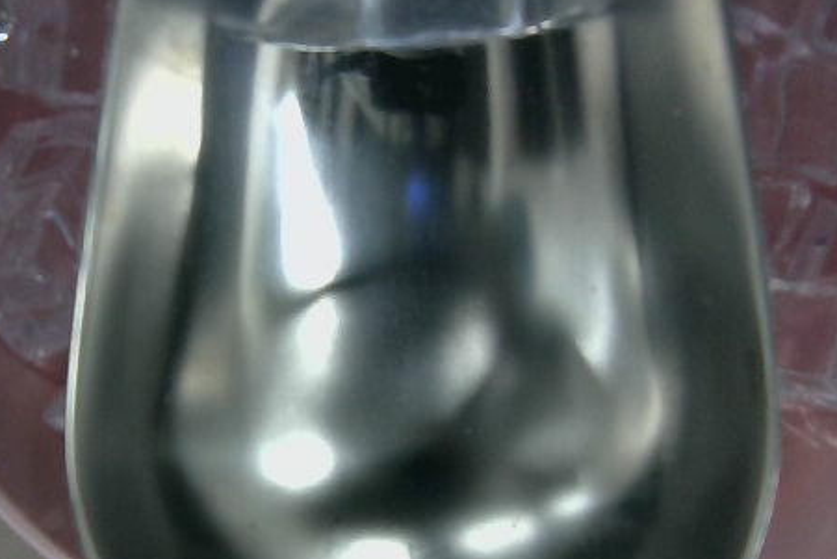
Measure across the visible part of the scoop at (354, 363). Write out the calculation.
Actual size ~ 9.7 cm
Endpoints: (73, 363), (771, 363)
Size in the image = 771 - 73 = 698 px
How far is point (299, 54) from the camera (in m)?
0.130
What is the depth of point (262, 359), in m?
0.136
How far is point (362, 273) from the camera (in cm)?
13.8
